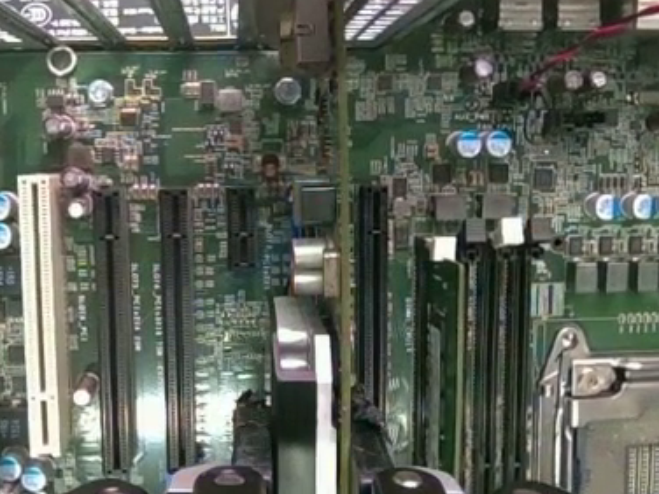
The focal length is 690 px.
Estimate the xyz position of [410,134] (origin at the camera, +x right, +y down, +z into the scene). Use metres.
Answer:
(0.026, -0.036, 0.222)

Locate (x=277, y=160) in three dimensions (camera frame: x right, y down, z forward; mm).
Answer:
(-16, -27, 216)

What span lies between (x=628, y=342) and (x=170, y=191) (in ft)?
0.521

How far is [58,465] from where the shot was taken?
0.220 m

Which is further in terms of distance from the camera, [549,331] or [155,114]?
[549,331]

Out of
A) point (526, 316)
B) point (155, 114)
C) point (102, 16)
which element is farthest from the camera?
point (526, 316)

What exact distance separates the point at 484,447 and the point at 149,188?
0.456ft

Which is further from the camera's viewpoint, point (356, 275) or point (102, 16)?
point (356, 275)

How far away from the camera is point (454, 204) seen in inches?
8.80

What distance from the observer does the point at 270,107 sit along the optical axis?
215 mm

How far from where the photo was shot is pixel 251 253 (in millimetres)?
216

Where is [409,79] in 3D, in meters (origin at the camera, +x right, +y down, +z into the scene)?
(0.025, -0.053, 0.220)

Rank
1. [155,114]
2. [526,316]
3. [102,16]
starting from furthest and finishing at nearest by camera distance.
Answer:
[526,316], [155,114], [102,16]

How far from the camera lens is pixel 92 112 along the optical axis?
20.7 cm

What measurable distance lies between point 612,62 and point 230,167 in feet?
0.418

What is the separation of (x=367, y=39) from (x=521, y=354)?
0.114 m

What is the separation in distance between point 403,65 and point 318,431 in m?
0.126

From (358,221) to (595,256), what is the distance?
80 mm

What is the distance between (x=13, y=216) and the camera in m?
0.204

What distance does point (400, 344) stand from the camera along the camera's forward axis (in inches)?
9.05

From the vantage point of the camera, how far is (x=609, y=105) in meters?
0.229

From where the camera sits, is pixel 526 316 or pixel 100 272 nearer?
pixel 100 272

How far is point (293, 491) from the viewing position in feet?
0.456
